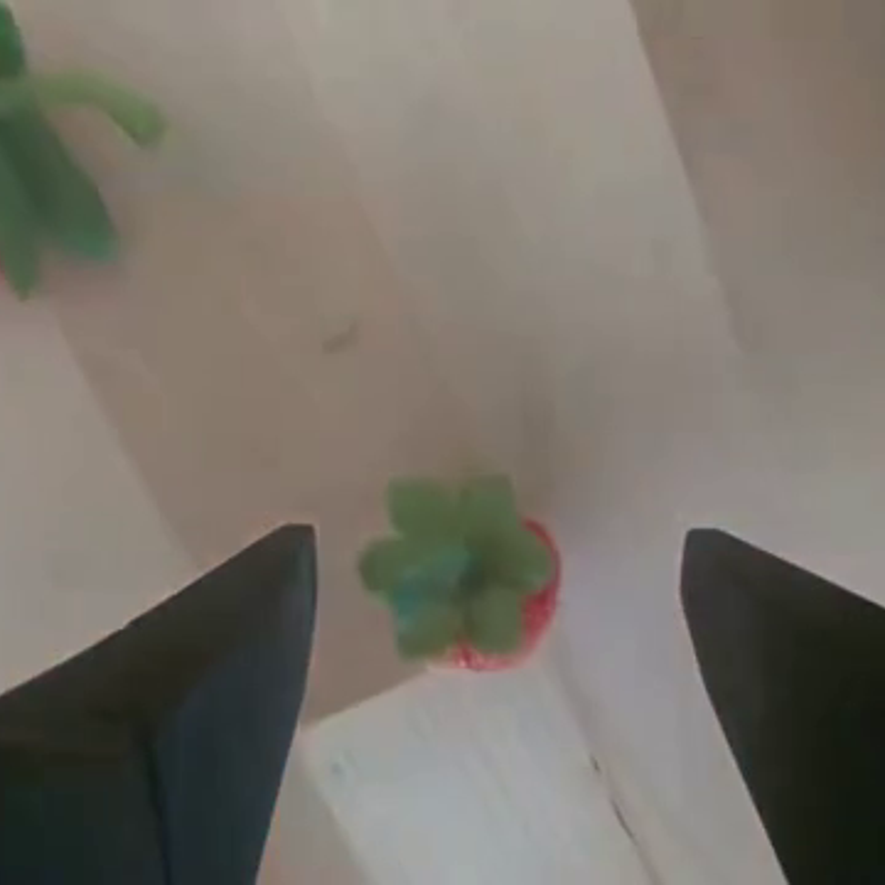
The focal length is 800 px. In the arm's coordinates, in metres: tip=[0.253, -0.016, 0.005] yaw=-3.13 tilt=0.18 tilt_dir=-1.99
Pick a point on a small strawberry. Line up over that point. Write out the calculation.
Small strawberry: at (468, 571)
Spot straight below the gripper: (508, 565)
Error right in the image: about -0.005 m
Error up in the image: about -0.002 m
Image right, in the arm's axes = (cos(yaw), sin(yaw)) = (cos(-3.13), sin(-3.13)) = (-1.000, -0.012)
Image up, in the arm's axes = (-sin(yaw), cos(yaw)) = (0.012, -1.000)
Move = error right * image right + error up * image up = -0.005 * (-1.000, -0.012) + (-0.002) * (0.012, -1.000) = (0.005, 0.002) m
New position = tip + move = (0.253, -0.016) + (0.005, 0.002) = (0.258, -0.014) m
Length of the move = sqrt(0.005^2 + 0.002^2) = 0.005 m
Lined up to begin with (within 0.02 m)? 0.005 < 0.02, so yes
